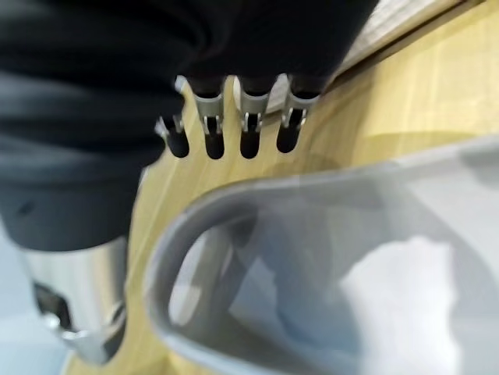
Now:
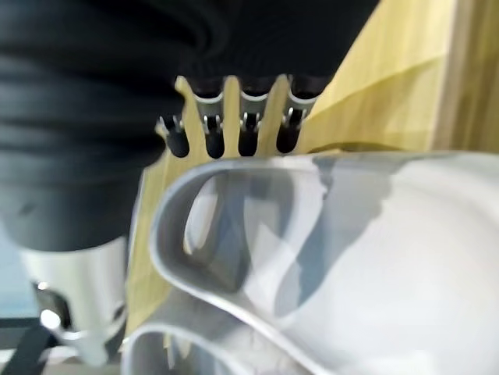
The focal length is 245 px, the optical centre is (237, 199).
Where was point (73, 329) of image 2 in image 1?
on the gripper
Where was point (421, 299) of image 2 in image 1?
out of view
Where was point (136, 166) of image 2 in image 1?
on the gripper
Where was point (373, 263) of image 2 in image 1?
out of view
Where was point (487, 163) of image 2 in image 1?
out of view
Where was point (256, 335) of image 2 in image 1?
out of view
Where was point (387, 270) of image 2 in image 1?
out of view
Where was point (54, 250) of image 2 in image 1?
on the gripper
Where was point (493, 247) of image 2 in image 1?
out of view
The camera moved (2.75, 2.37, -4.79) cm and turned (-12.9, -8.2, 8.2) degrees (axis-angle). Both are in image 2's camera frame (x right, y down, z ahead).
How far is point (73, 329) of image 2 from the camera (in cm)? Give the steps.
Same point in image 1: it moves with the camera, so can't triangulate
Estimated depth ≈ 7.5 cm
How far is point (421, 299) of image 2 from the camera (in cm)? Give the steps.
Same point in image 1: out of view, so can't triangulate
Estimated depth ≈ 11.3 cm
